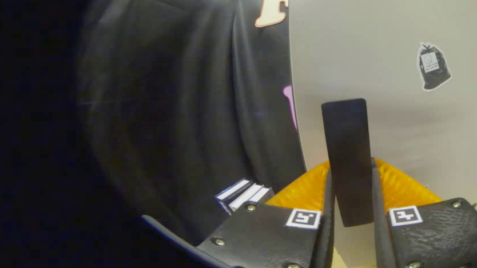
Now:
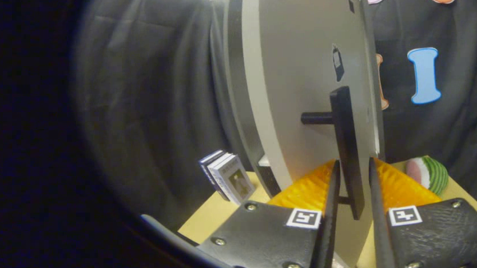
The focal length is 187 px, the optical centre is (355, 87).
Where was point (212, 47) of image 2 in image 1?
[235, 40]
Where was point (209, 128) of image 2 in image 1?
[227, 141]
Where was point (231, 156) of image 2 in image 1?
[263, 190]
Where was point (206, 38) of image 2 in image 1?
[228, 29]
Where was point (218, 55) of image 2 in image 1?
[245, 50]
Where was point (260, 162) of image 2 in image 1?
hidden
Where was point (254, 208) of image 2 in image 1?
on the gripper
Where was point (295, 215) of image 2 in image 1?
on the gripper
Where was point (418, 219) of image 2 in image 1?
on the gripper
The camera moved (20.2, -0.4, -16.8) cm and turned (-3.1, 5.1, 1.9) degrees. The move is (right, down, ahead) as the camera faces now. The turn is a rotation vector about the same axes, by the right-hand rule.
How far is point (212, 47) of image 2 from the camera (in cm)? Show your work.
Same point in image 1: (235, 40)
Lens distortion: too large to triangulate
Depth ≈ 83.1 cm
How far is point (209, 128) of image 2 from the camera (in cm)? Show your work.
Same point in image 1: (227, 141)
Lens distortion: too large to triangulate
Depth ≈ 76.9 cm
